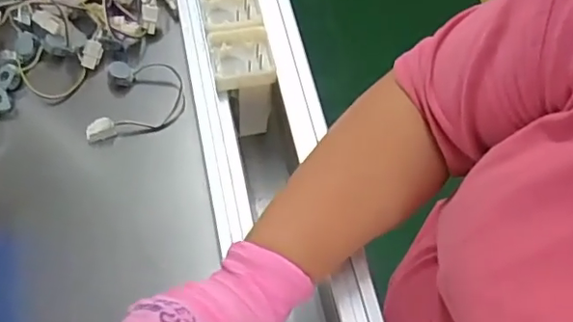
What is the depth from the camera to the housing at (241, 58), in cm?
47.4
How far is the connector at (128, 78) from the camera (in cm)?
61.2
